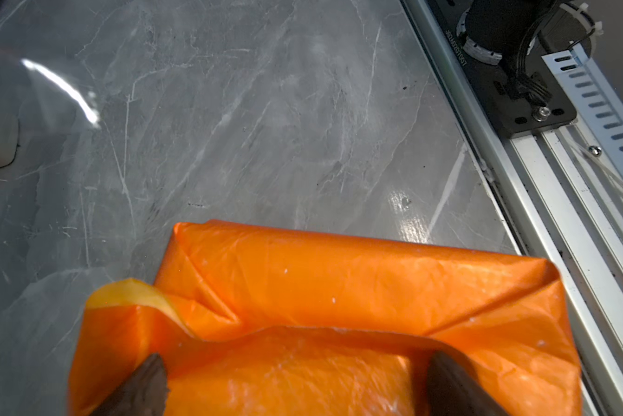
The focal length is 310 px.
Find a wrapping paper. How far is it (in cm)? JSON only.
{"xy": [360, 310], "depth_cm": 10.4}
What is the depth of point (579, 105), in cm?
28.4
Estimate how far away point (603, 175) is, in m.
0.257
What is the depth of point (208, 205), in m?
0.260
